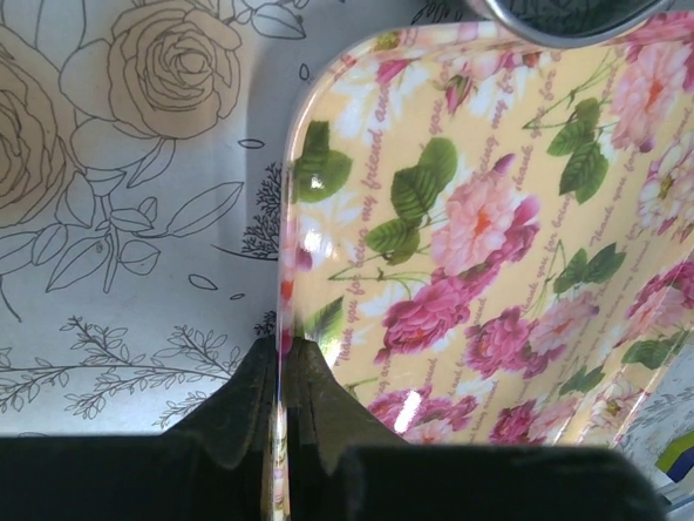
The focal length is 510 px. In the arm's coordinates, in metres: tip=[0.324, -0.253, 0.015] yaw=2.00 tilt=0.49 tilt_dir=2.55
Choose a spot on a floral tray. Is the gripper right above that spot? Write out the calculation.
Floral tray: at (531, 188)
Going straight down, the gripper lands at: (284, 346)
Error right in the picture ≈ 0.080 m
Error up in the picture ≈ 0.038 m
Picture right, in the arm's axes = (cos(yaw), sin(yaw)) = (cos(2.00), sin(2.00)) = (-0.416, 0.909)
Picture up, in the arm's axes = (-sin(yaw), cos(yaw)) = (-0.909, -0.416)
Move = error right × picture right + error up × picture up = 0.080 × (-0.416, 0.909) + 0.038 × (-0.909, -0.416) = (-0.068, 0.057) m
Target = tip + move = (0.324, -0.253) + (-0.068, 0.057) = (0.256, -0.196) m
Length of the move = √((-0.068)² + 0.057²) = 0.089 m
Lined up (within 0.02 m)? 0.089 ≥ 0.02, so no
